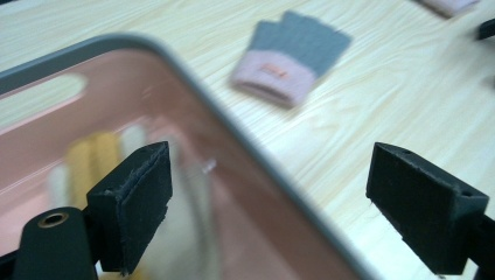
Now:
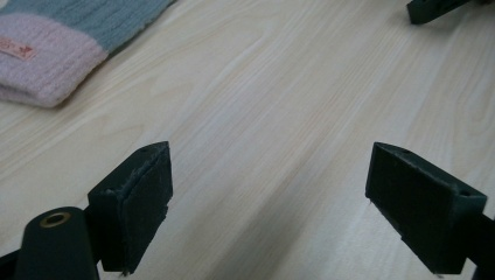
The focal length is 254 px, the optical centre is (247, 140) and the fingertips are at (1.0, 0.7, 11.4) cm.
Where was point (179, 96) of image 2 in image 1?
[353, 113]
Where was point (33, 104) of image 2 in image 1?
[282, 103]
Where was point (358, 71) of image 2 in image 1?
[461, 116]
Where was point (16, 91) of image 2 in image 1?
[276, 95]
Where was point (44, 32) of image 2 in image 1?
[289, 64]
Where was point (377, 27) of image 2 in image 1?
[474, 88]
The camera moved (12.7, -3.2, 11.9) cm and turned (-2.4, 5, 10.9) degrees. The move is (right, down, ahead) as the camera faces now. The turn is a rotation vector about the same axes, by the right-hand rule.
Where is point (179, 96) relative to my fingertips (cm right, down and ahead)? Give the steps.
Match in image 1: (353, 113)
Lens distortion: small
Without the rotation = (353, 113) rotated by (2.4, -5, -10.9) degrees = (321, 86)
Disparity in x = 321 - 179 = 142 px
Pixels from centre = 321 - 247 = 74 px
Depth = (focal length * move right - pixels from centre * move ahead) / disparity = (254 * 12.7 - 74 * 11.9) / 142 = (3225.8 - 880.6) / 142 = 2345.2 / 142 = 16.5 cm
Right of the camera = (x - centre x) * depth / focal length = (179 - 247) * 16.5 / 254 = -4.4 cm
Down from the camera = (y - centre y) * depth / focal length = (96 - 140) * 16.5 / 254 = -2.9 cm
From the fingertips = (right, down, depth) - fingertips = (-4.4, -2.9, 16.5) - (1.0, 0.7, 11.4) = (-5.4, -3.6, 5.1) cm
If I closed now, would that point be between the fingertips? no
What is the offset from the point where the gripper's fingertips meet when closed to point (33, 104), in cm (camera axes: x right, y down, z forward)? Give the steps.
Match in image 1: (282, 103)
Lens distortion: small
Without the rotation = (282, 103) rotated by (2.4, -5, -10.9) degrees = (251, 89)
Disparity in x = 251 - 33 = 218 px
Pixels from centre = 251 - 247 = 4 px
Depth = (focal length * move right - pixels from centre * move ahead) / disparity = (254 * 12.7 - 4 * 11.9) / 218 = (3225.8 - 47.6) / 218 = 3178.2 / 218 = 14.6 cm
Right of the camera ~ -12.5 cm
Down from the camera ~ -2.1 cm
From the fingertips = (right, down, depth) - fingertips = (-12.5, -2.1, 14.6) - (1.0, 0.7, 11.4) = (-13.5, -2.8, 3.2) cm
If I closed now, would that point be between the fingertips? no
